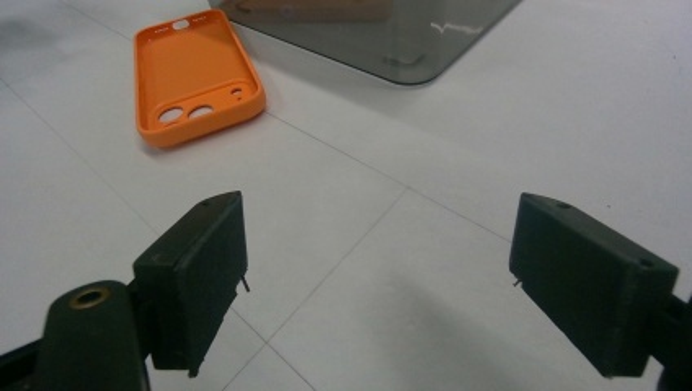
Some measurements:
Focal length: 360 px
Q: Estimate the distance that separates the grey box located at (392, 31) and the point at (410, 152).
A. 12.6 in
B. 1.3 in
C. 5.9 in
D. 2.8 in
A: D
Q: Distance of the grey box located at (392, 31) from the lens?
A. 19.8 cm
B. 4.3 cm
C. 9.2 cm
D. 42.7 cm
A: A
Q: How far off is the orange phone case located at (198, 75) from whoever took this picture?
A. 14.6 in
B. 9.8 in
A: B
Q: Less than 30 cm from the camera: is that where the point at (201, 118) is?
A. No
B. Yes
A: B
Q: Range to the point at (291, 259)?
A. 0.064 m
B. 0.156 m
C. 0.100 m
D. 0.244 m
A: B
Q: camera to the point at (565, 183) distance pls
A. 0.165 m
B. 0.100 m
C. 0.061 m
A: A
